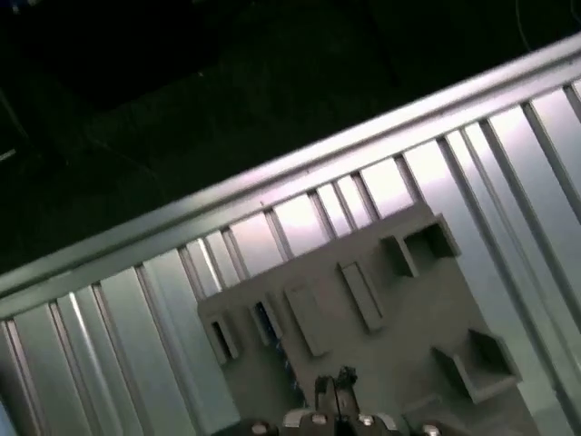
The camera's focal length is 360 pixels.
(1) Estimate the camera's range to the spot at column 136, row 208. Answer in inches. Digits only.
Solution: 41.5
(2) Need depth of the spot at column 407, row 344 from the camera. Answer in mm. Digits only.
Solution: 284
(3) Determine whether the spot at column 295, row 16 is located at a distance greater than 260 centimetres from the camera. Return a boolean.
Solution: False
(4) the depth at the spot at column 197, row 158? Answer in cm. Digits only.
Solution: 106.0
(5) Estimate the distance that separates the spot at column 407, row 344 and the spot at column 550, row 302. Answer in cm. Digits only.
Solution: 12.6
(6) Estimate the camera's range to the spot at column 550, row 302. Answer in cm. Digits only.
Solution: 29.3
